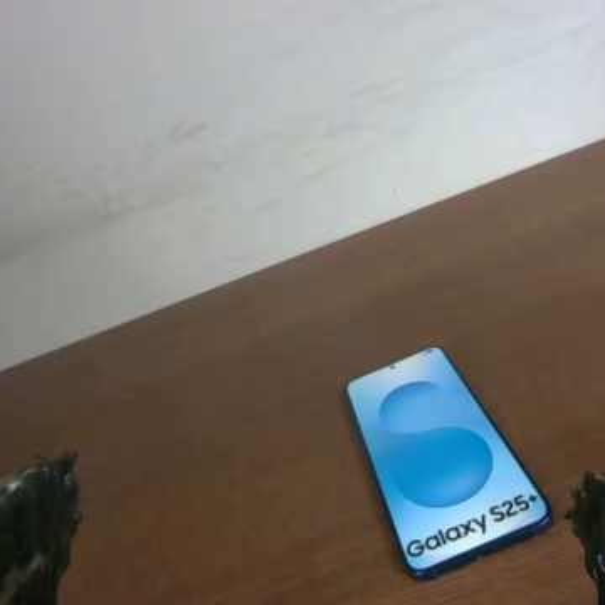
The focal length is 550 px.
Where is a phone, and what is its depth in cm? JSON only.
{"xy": [464, 501], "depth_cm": 27.8}
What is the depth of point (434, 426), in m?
0.33
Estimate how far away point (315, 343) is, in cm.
46.5
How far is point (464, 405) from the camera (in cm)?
33.3
